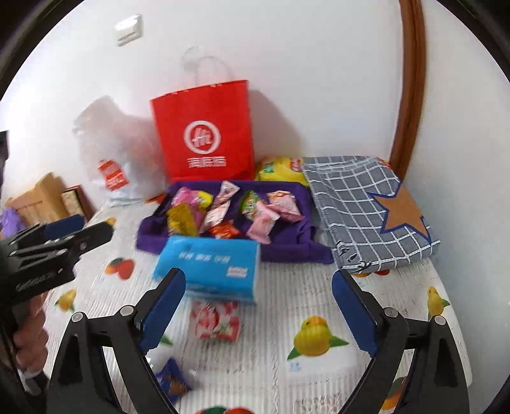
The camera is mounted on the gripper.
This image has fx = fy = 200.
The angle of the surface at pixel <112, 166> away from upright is 11 degrees.
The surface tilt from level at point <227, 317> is 40 degrees.
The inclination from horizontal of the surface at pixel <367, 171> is 39 degrees.
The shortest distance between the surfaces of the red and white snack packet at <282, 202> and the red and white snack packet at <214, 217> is 7.7 cm.
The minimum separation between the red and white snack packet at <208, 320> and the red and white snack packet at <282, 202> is 17.0 cm.
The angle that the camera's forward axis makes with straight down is 53 degrees.
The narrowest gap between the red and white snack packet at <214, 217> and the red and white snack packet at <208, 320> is 14.9 cm.
